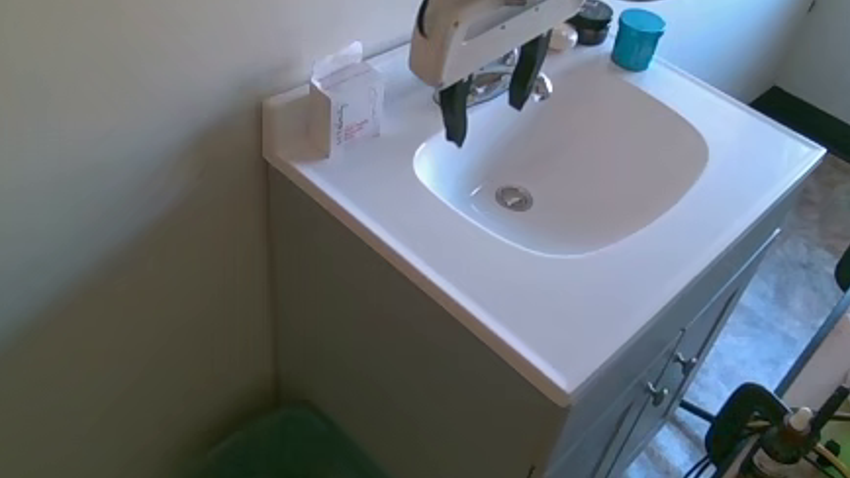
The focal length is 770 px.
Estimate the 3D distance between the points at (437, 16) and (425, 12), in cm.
1.2
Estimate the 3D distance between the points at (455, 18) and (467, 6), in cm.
1.4
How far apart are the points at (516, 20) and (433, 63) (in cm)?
9.6
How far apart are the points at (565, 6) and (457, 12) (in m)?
0.157
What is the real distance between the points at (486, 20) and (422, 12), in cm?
6.9
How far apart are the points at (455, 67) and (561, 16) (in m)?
0.142
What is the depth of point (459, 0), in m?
0.610
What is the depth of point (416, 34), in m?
0.623
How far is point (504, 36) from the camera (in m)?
0.670
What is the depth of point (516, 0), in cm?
63.7
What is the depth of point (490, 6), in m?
0.628
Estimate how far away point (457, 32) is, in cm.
61.5
